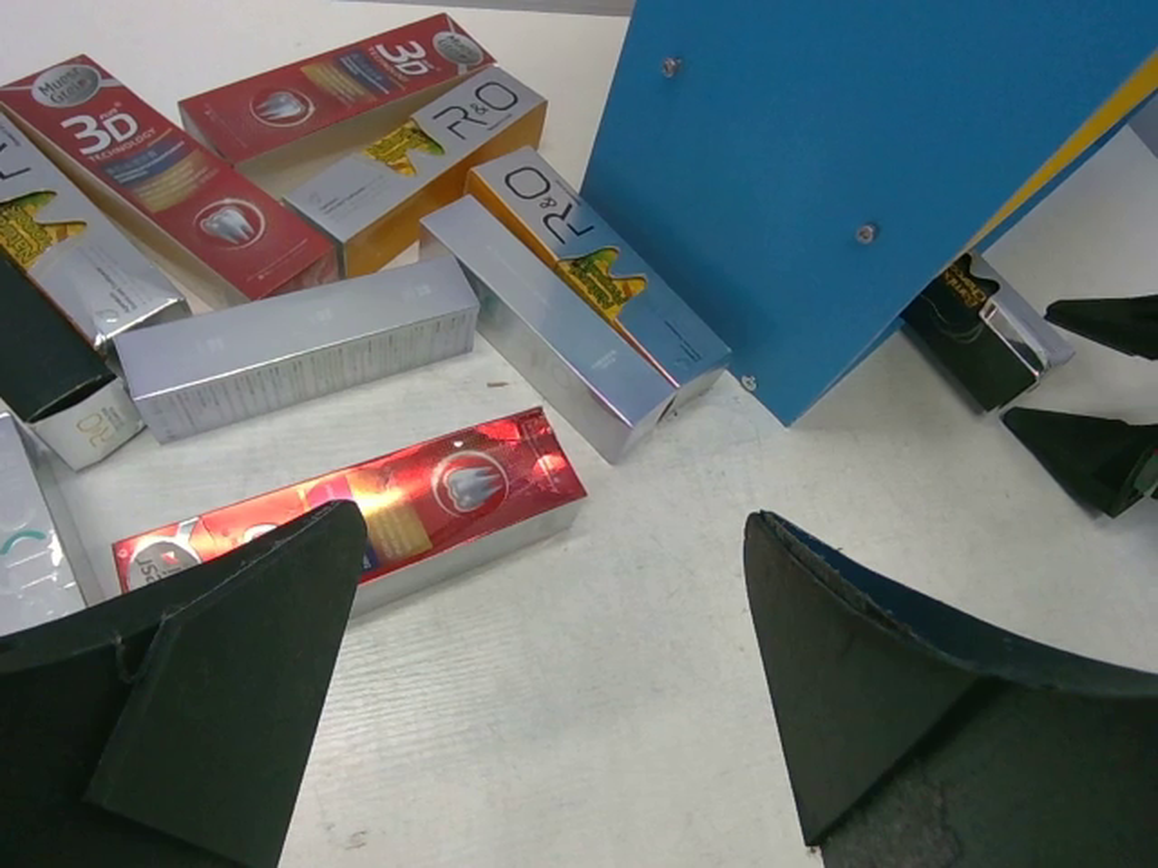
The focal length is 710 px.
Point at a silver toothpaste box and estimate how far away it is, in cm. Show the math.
Position in the image: (207, 371)
Endpoints: (131, 391), (477, 305)
Size in pixels = sqrt((477 - 131)^2 + (391 - 305)^2) = 357 px
Physical size ≈ 16.4 cm
Depth = focal length * physical size / size in pixels = 710 * 16.4 / 357 = 32.6 cm
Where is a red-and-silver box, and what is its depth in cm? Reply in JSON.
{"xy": [283, 122], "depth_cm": 40.8}
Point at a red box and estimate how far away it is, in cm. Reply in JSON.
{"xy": [223, 235], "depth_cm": 36.4}
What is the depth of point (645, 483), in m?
0.394
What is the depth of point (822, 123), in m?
0.312
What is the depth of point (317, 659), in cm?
12.6
